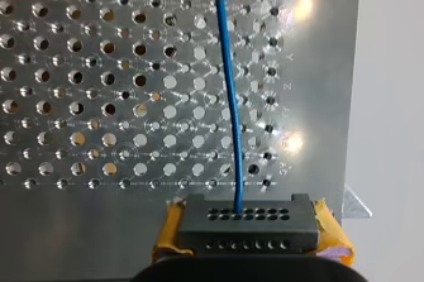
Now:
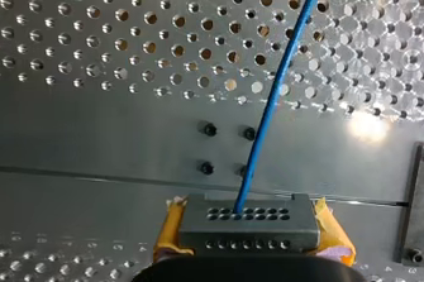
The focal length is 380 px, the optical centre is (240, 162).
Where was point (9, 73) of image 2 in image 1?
out of view
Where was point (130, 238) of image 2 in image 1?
out of view
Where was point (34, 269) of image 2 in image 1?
out of view
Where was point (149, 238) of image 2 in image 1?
out of view
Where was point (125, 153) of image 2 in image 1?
out of view
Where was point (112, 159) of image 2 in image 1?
out of view
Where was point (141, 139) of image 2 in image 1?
out of view
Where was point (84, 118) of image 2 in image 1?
out of view
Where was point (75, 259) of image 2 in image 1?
out of view
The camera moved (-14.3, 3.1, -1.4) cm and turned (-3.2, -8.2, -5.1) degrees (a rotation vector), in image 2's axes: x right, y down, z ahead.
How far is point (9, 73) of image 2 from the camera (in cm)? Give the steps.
Match in image 1: out of view, so can't triangulate
Depth by eye ≈ 27.6 cm
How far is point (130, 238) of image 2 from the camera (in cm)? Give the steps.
Match in image 1: out of view, so can't triangulate
Depth by eye ≈ 30.4 cm
